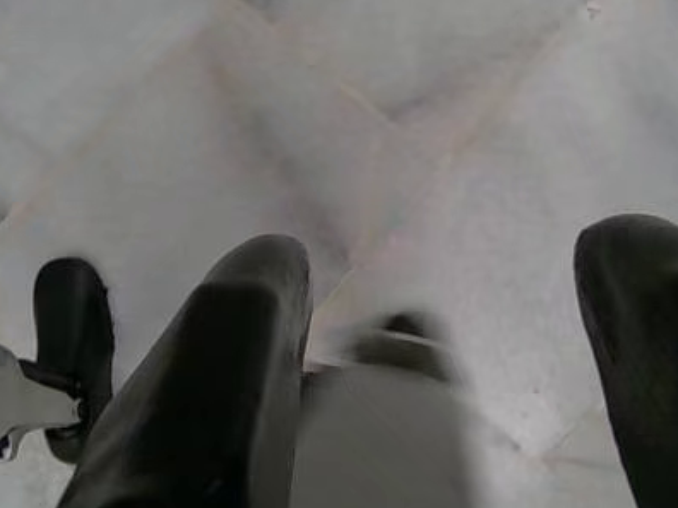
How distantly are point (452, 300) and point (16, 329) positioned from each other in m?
0.42

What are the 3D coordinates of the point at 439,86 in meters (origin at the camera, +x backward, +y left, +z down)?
(-0.614, -0.089, -0.150)

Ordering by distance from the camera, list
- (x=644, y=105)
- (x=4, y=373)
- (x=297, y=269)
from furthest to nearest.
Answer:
1. (x=644, y=105)
2. (x=4, y=373)
3. (x=297, y=269)

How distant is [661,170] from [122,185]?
0.49 metres

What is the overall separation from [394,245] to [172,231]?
207mm

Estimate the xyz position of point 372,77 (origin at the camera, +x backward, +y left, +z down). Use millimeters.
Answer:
(-620, -30, -159)

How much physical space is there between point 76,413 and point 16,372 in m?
0.10

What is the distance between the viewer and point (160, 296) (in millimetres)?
647

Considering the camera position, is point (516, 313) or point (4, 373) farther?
point (516, 313)

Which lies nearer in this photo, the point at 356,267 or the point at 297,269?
the point at 297,269

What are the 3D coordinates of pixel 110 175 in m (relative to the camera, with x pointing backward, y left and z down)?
(-0.647, 0.215, -0.074)

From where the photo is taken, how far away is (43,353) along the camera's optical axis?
1.886 ft

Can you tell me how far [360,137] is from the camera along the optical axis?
62.3 centimetres

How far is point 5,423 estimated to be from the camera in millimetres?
447

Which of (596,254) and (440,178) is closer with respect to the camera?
(596,254)

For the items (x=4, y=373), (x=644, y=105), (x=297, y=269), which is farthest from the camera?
(x=644, y=105)

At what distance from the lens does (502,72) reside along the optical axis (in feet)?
2.00

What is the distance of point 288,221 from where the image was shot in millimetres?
633

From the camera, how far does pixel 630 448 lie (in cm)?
7.8

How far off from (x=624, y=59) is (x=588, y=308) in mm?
574

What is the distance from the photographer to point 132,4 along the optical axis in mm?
640

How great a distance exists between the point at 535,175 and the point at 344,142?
17.2cm

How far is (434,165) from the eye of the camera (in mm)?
617
